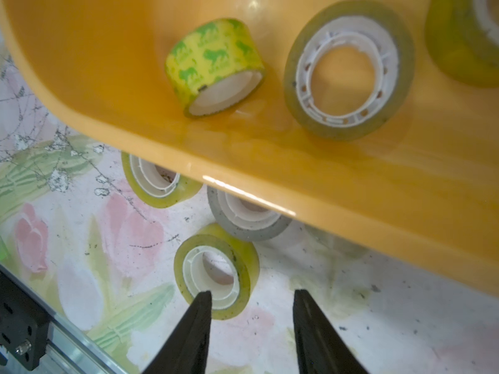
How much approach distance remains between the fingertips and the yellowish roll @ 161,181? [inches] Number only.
2.0
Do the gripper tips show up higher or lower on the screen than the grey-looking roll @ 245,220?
Lower.
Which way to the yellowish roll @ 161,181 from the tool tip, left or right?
left
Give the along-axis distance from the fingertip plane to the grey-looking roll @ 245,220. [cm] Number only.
2.2
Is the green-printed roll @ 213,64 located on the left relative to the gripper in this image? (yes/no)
Yes.
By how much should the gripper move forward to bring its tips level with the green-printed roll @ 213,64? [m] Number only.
0.022
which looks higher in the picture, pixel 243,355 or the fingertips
The fingertips.
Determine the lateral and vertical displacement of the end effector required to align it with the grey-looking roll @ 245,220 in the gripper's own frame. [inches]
0.1 left; 1.1 up
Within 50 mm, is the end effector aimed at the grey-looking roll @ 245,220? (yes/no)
Yes.
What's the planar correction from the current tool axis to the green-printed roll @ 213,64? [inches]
0.5 left; 3.5 up
